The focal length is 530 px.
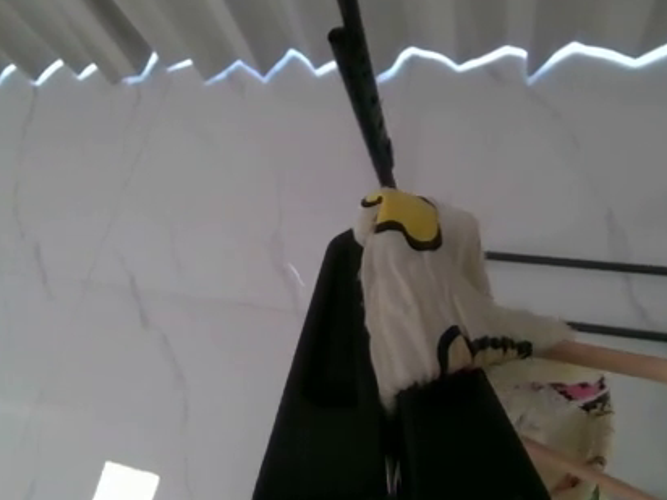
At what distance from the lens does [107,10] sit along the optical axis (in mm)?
1528

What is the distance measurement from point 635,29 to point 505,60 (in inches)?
11.57

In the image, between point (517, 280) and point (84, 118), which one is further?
point (84, 118)

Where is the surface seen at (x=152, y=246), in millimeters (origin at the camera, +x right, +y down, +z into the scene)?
(-496, -8, 1432)

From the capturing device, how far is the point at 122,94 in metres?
1.693

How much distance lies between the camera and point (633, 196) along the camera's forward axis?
1173 millimetres

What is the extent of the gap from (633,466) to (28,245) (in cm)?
163.2

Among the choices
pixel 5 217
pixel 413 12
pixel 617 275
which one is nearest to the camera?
pixel 617 275

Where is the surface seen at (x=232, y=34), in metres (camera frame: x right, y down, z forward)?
(-0.278, -0.592, 1.438)

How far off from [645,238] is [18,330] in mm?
1586

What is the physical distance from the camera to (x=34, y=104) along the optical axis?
177.5cm

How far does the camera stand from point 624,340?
106.1 cm

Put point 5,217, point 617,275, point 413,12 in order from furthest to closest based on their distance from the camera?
1. point 5,217
2. point 413,12
3. point 617,275

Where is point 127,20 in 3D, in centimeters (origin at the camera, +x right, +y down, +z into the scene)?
(-62.6, -69.8, 157.7)

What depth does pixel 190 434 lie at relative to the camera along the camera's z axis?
1.184 m

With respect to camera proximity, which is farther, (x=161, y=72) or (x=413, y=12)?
(x=161, y=72)

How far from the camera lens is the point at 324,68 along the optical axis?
1.507 m

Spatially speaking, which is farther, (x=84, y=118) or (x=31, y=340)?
(x=84, y=118)

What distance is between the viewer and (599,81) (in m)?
1.302

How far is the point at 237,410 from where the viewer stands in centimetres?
118.6

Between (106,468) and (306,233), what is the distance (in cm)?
73.0

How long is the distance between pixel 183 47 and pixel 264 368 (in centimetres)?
97.7

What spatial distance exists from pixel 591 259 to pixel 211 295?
2.935ft
